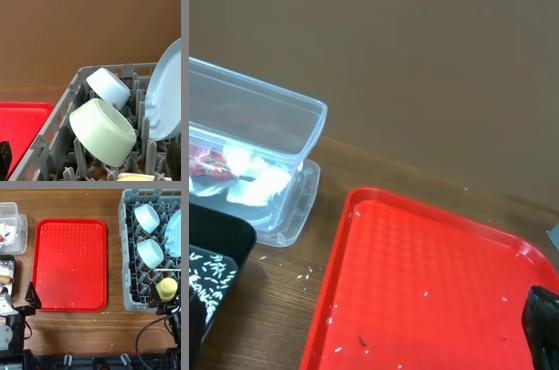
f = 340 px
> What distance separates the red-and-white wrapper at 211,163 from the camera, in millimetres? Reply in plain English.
The image puts the red-and-white wrapper at 211,163 at a depth of 302 millimeters.
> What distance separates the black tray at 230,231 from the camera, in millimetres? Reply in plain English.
The image puts the black tray at 230,231 at a depth of 296 millimeters.
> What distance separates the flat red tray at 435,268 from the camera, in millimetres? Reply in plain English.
The image puts the flat red tray at 435,268 at a depth of 395 millimeters.
